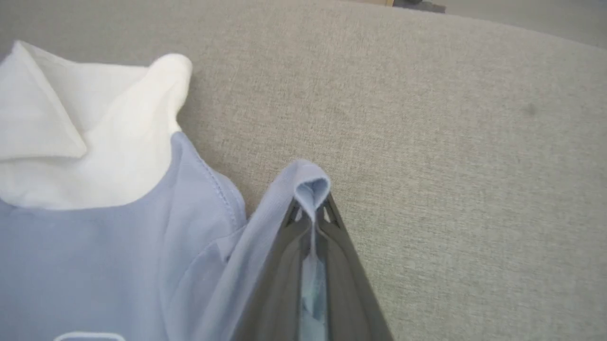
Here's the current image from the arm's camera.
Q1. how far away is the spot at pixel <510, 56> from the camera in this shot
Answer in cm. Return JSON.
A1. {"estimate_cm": 19.0}

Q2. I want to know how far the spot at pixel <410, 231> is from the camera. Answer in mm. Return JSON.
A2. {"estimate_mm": 142}

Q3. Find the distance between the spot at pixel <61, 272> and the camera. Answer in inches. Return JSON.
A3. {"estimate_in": 4.8}

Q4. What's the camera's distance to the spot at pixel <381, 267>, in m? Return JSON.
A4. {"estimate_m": 0.136}

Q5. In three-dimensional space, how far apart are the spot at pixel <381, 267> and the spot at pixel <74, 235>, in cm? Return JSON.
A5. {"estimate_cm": 18.0}

